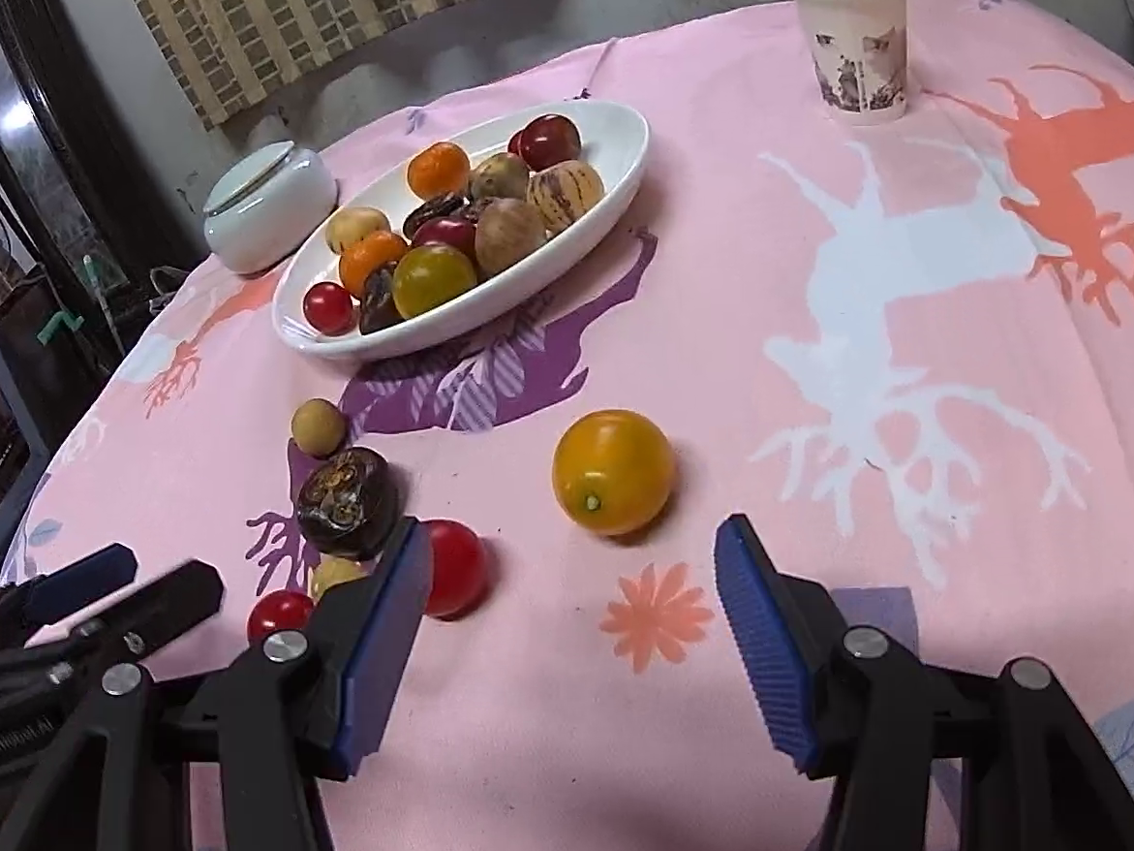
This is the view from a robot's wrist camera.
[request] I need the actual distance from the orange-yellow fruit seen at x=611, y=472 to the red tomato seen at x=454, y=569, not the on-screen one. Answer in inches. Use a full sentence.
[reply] The actual distance between the orange-yellow fruit seen at x=611, y=472 and the red tomato seen at x=454, y=569 is close to 2.3 in.
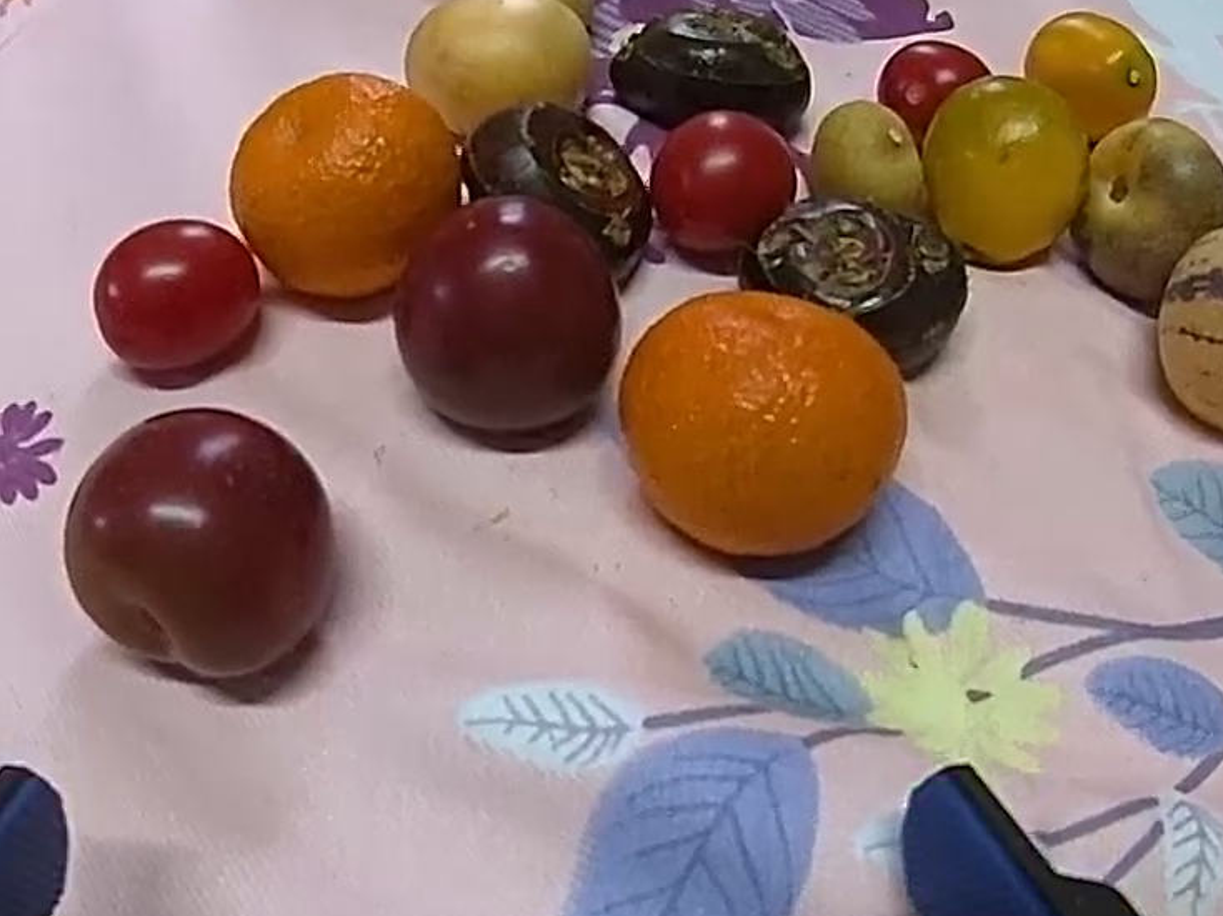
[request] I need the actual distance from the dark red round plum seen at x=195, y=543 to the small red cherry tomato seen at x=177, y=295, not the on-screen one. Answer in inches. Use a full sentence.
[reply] The actual distance between the dark red round plum seen at x=195, y=543 and the small red cherry tomato seen at x=177, y=295 is close to 2.7 in.
